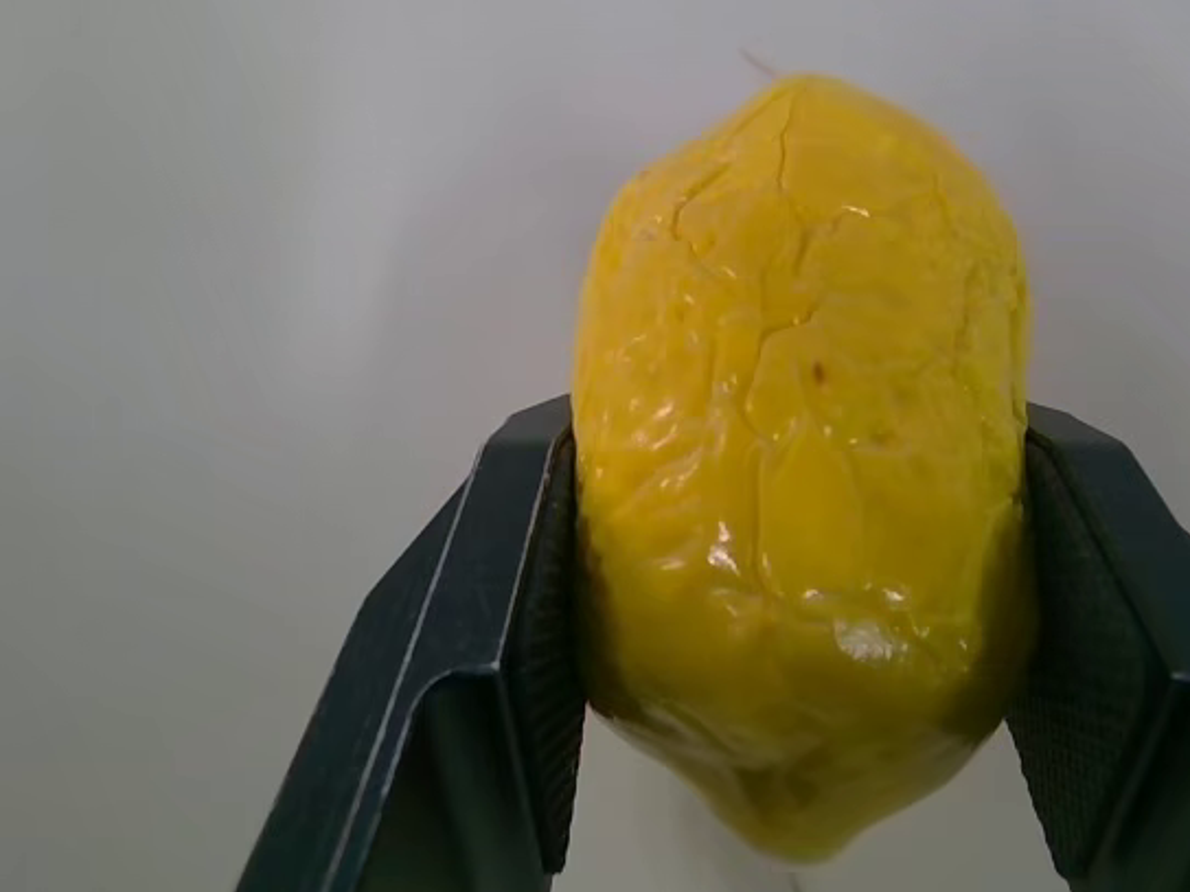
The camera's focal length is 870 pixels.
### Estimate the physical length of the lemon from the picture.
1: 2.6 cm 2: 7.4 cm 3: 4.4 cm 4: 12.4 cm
2

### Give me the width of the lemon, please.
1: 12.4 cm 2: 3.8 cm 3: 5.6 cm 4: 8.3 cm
2

